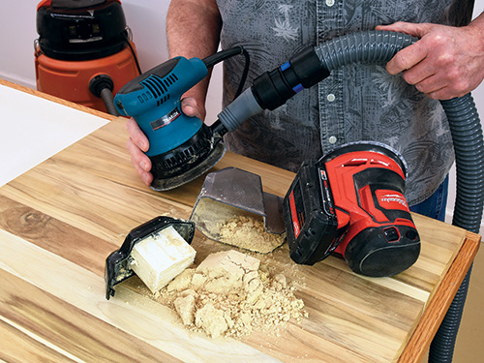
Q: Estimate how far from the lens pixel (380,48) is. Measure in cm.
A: 100.6
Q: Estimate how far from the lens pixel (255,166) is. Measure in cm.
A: 119.0
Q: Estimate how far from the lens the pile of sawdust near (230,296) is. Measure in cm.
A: 95.7
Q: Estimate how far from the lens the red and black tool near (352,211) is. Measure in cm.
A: 95.5
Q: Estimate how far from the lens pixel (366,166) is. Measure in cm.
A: 98.3
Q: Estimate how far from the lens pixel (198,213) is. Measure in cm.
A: 106.8
